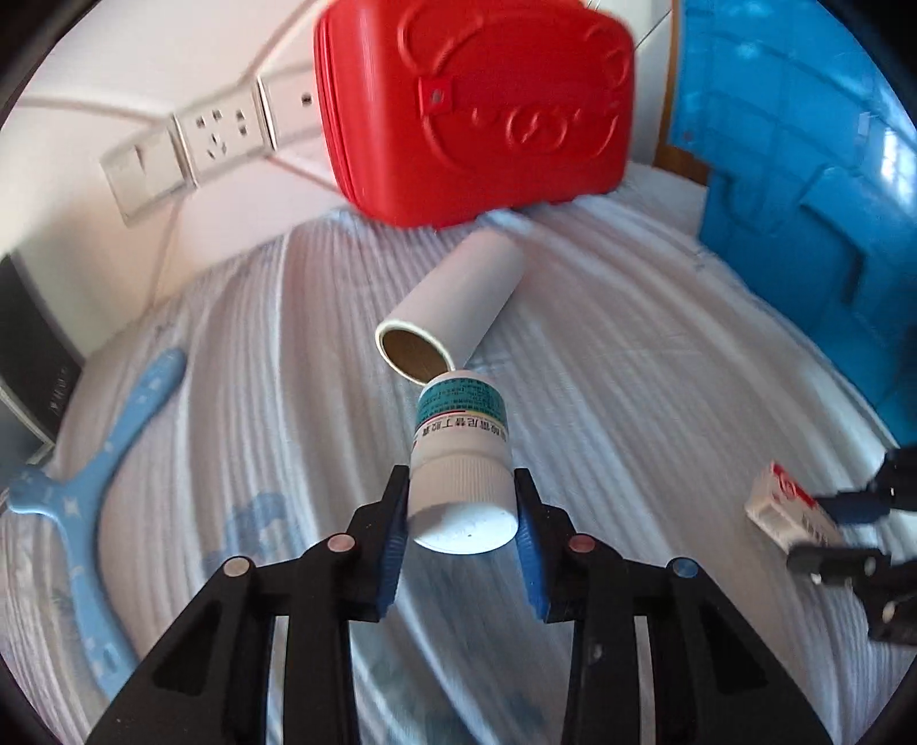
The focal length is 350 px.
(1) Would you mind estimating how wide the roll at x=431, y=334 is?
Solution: I'd estimate 4.3 centimetres.
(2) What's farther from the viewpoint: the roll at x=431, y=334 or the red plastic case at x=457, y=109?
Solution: That would be the red plastic case.
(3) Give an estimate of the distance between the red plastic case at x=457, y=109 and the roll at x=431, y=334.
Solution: approx 18.5 centimetres
